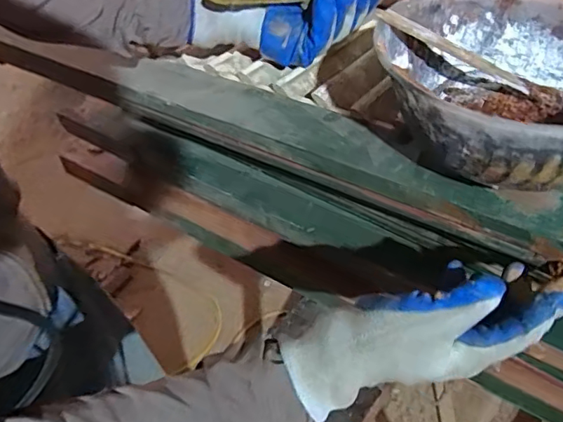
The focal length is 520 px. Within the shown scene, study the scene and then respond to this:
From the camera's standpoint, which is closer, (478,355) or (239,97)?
(478,355)

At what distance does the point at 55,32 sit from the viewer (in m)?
0.43

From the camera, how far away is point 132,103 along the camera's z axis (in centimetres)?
51.6

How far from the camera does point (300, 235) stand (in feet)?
1.77

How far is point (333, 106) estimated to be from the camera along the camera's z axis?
439 millimetres

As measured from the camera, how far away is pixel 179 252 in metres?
1.66

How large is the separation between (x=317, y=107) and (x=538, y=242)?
0.710 feet

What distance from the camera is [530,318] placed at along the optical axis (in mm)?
305

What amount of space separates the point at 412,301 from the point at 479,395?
22.42 inches

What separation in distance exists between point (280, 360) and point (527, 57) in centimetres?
31.4

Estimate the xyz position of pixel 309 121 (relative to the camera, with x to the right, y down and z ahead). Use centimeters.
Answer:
(2.4, -7.4, 43.2)

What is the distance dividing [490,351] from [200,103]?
0.31 meters

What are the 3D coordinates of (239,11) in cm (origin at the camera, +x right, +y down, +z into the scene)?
(-3.4, -16.8, 44.5)

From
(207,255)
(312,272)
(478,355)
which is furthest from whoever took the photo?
(207,255)

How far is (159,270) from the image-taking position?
64.47 inches

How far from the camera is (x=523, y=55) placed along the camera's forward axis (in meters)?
0.41

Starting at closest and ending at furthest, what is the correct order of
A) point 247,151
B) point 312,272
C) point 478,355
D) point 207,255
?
1. point 478,355
2. point 247,151
3. point 312,272
4. point 207,255

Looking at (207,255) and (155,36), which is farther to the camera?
(207,255)

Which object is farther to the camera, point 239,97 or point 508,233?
point 239,97

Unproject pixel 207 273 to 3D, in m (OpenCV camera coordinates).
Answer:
(-0.204, 0.179, 1.607)

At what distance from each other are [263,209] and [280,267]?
3.59 inches

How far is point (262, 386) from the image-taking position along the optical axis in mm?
315

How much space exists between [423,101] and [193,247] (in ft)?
4.65
